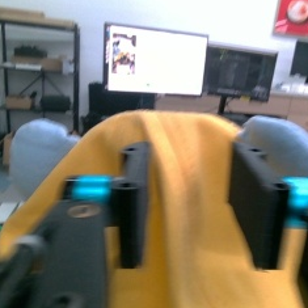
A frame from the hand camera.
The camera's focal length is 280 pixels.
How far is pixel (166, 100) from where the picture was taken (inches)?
Looks like 95.7in.
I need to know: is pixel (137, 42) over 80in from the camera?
no
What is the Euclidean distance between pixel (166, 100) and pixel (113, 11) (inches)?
44.6in or so.
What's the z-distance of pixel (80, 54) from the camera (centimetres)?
286.6cm from the camera.
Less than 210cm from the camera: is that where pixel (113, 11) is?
no
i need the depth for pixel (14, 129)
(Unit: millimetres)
2908mm, roughly.
